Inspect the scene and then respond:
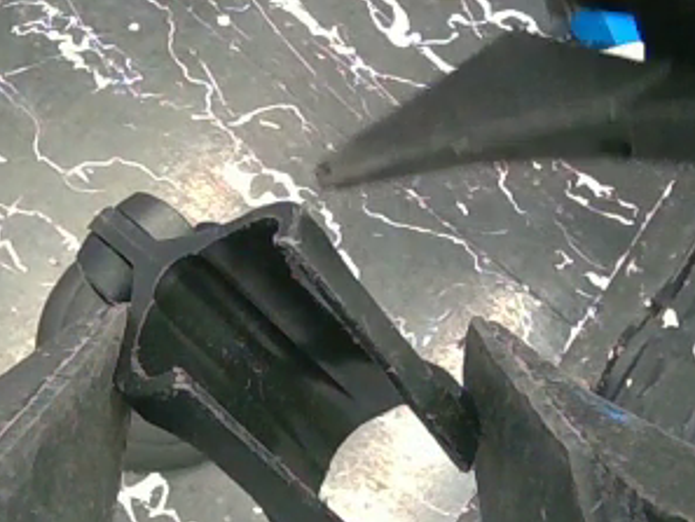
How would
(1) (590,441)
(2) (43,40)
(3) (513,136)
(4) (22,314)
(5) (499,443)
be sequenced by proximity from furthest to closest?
(2) (43,40), (4) (22,314), (3) (513,136), (5) (499,443), (1) (590,441)

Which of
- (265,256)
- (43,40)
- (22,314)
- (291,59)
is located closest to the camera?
(265,256)

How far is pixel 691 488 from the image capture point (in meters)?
0.08

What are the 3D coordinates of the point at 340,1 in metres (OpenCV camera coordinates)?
(-0.004, -0.149, 0.520)

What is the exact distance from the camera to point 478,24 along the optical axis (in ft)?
1.77

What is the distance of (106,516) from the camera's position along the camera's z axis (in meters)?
0.13

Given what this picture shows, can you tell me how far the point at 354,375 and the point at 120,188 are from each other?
0.33 metres

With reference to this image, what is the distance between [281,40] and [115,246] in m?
0.38

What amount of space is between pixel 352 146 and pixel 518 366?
158 millimetres

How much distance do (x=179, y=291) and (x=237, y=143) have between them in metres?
0.35

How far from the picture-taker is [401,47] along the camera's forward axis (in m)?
0.52

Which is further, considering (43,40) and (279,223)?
(43,40)

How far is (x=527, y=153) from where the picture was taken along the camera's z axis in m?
0.25

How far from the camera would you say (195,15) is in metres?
0.49

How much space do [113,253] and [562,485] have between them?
87 mm

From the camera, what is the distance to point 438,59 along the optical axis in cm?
52.7

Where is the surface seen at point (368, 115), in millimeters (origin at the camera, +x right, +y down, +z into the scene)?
(11, -80, 506)

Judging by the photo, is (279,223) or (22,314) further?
(22,314)

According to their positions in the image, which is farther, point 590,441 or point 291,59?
point 291,59

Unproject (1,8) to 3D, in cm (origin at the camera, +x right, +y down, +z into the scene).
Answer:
(-18.2, -13.3, 46.8)

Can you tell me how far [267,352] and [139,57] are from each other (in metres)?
0.36

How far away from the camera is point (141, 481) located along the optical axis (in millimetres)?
427

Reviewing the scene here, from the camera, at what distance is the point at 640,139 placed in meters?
0.23
